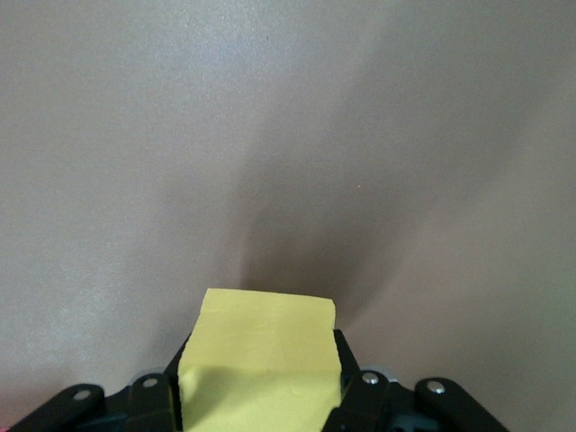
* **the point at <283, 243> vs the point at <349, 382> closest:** point at <349, 382>
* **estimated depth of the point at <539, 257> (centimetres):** 22.3
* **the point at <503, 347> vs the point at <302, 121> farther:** point at <503, 347>
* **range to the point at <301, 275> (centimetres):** 20.7
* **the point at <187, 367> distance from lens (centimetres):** 11.2
